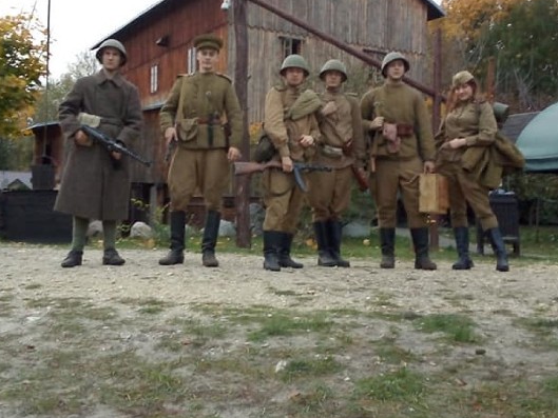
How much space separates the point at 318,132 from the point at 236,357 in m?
4.02

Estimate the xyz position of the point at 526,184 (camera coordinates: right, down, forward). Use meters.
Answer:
(6.27, -0.62, 21.22)

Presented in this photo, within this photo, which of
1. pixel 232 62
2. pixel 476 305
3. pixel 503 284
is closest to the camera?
pixel 476 305

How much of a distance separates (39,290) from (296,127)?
297cm

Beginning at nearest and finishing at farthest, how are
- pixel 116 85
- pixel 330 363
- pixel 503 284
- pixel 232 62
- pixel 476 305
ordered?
pixel 330 363 → pixel 476 305 → pixel 503 284 → pixel 116 85 → pixel 232 62

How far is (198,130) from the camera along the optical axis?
7.62 m

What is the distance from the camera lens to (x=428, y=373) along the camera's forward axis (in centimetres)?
401

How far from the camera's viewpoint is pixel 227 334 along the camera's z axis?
4625 mm

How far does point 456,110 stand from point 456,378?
4.92 metres

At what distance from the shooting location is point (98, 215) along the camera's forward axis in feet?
25.4

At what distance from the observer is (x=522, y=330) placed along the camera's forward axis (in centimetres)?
480

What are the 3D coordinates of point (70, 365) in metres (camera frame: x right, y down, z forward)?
(-1.04, 0.78, 4.22)

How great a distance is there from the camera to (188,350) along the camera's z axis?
14.4ft

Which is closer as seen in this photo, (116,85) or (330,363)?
(330,363)

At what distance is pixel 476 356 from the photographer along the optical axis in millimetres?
4283

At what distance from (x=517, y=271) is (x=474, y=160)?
1.29 metres

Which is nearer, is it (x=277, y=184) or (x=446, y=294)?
(x=446, y=294)

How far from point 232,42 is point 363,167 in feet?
59.3

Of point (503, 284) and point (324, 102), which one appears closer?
point (503, 284)

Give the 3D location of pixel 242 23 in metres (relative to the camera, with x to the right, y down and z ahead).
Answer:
(-0.55, -2.78, 12.38)

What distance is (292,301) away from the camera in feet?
18.5

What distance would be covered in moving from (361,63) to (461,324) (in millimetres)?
18943

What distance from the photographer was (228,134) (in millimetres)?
7816
